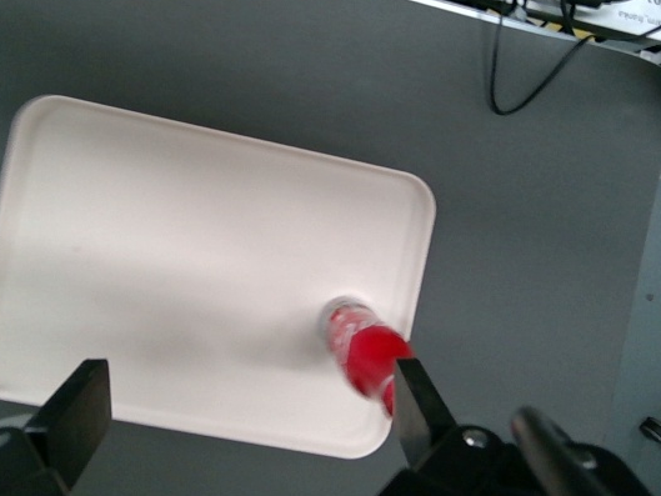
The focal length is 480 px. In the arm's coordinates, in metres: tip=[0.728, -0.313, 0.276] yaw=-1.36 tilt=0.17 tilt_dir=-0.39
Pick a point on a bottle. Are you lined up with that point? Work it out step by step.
Bottle: pixel (364, 345)
Where the gripper would land: (238, 263)
Error right in the image ≈ 0.087 m
Error up in the image ≈ -0.048 m
Image right, in the arm's axes = (cos(yaw), sin(yaw)) = (cos(-1.36), sin(-1.36)) = (0.209, -0.978)
Image up, in the arm's axes = (-sin(yaw), cos(yaw)) = (0.978, 0.209)
Move = error right × image right + error up × image up = 0.087 × (0.209, -0.978) + (-0.048) × (0.978, 0.209) = (-0.029, -0.095) m
Target = tip + move = (0.728, -0.313) + (-0.029, -0.095) = (0.699, -0.408) m
Distance to move = √((-0.029)² + (-0.095)²) = 0.099 m
Lined up (within 0.02 m)? 0.099 ≥ 0.02, so no
